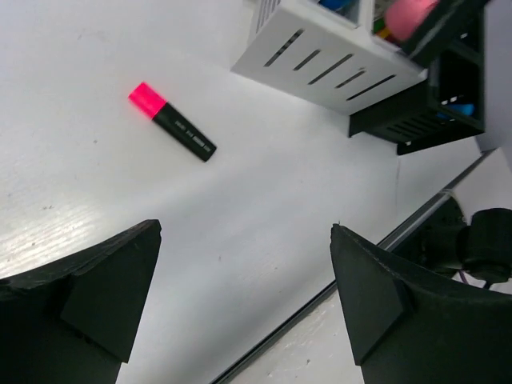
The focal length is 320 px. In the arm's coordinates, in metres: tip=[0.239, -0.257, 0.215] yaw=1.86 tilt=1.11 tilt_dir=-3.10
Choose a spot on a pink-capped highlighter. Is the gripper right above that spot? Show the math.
Pink-capped highlighter: pixel (145, 98)
Going straight down, the gripper lands at: (165, 239)
Offset right in the picture ≈ -0.032 m
Offset up in the picture ≈ 0.144 m
Picture right, in the arm's axes = (cos(yaw), sin(yaw)) = (cos(1.86), sin(1.86)) = (-0.285, 0.958)
Picture up, in the arm's axes = (-sin(yaw), cos(yaw)) = (-0.958, -0.285)
Move = offset right × picture right + offset up × picture up = -0.032 × (-0.285, 0.958) + 0.144 × (-0.958, -0.285) = (-0.129, -0.072) m
New position = tip + move = (0.239, -0.257) + (-0.129, -0.072) = (0.110, -0.329) m
Length of the move = √((-0.129)² + (-0.072)²) = 0.148 m
Lined up (within 0.02 m)? 0.148 ≥ 0.02, so no
